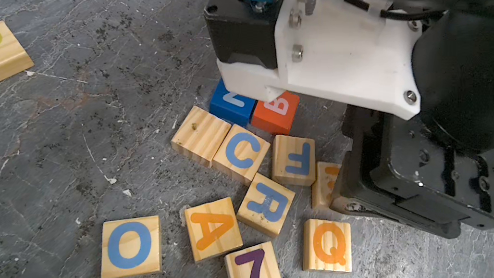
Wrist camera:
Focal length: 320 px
Measured from the camera, the block is 0.20 m away.
The physical width of the block comes out to 0.03 m.
